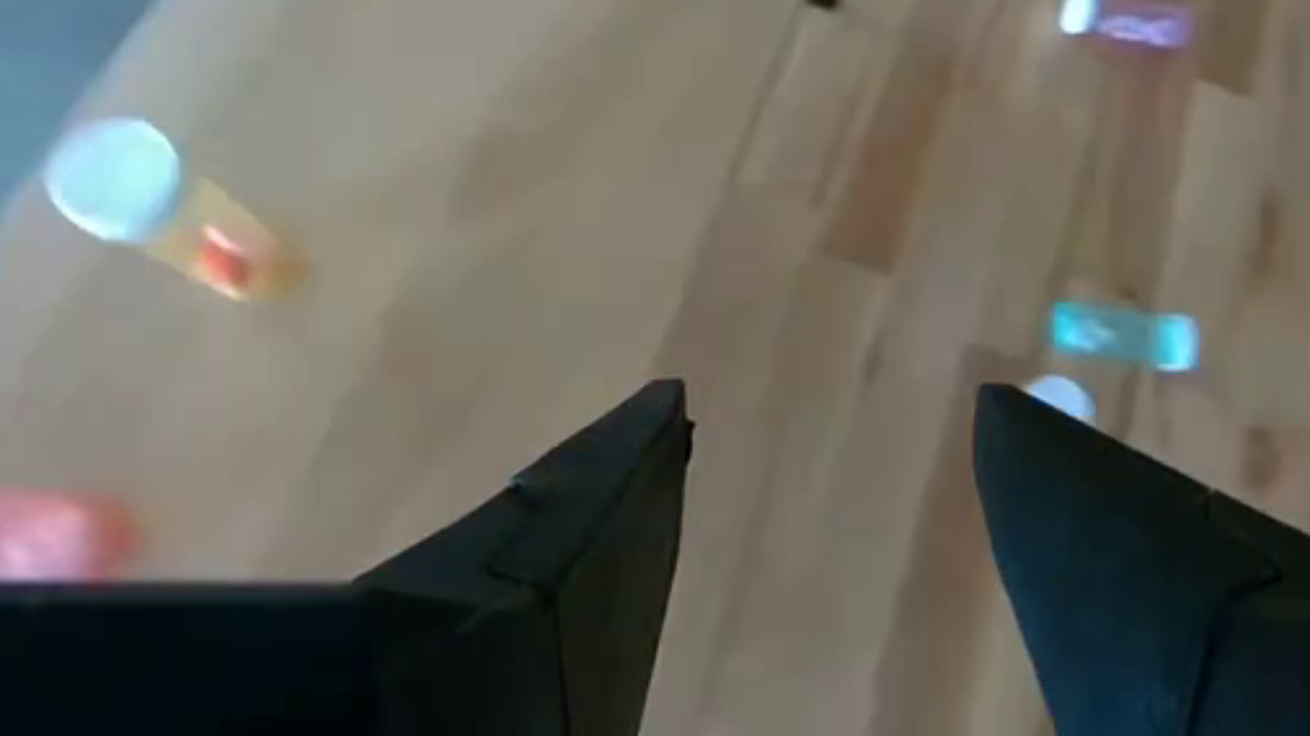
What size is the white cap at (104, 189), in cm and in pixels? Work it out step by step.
Actual size ≈ 2.6 cm
Edge pixels: (72, 222), (160, 135)
Size in pixels = √((160 - 72)² + (222 - 135)²) = 124 px
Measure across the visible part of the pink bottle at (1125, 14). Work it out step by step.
Actual size ≈ 8.0 cm
Edge pixels: (1060, 5), (1193, 25)
Size in pixels = √((1193 - 1060)² + (25 - 5)²) = 134 px
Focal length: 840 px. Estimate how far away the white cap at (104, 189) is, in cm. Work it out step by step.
Distance from the camera = focal length · actual size / size in pixels = 840 · 2.6 / 124 = 17.6 cm
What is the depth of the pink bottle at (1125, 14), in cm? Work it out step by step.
Distance from the camera = focal length · actual size / size in pixels = 840 · 8.0 / 134 = 50.1 cm
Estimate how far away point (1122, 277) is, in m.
0.428
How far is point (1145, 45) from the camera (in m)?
0.475
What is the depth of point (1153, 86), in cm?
46.7
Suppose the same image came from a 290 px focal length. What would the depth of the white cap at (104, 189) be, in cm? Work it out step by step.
Distance from the camera = focal length · actual size / size in pixels = 290 · 2.6 / 124 = 6.1 cm
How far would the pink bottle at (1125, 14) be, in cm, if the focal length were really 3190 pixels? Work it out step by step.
Distance from the camera = focal length · actual size / size in pixels = 3190 · 8.0 / 134 = 190.4 cm
